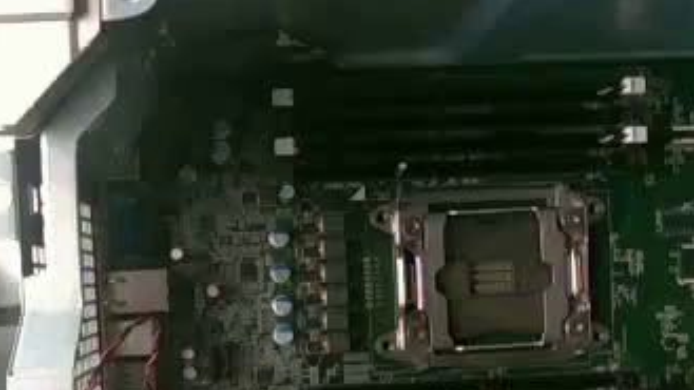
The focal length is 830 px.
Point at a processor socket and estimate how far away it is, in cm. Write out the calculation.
Pixel: (492, 262)
Edge pixels: (396, 282), (587, 272)
Apparent span = √((587 − 396)² + (282 − 272)²) = 191 px
Physical span ≈ 8.3 cm
Distance = focal length × physical span ÷ apparent span = 830 × 8.3 ÷ 191 = 36.1 cm
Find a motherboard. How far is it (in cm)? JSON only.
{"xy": [473, 363], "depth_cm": 36.0}
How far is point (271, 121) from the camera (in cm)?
35.3
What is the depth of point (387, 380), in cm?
36.0
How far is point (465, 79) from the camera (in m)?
0.356
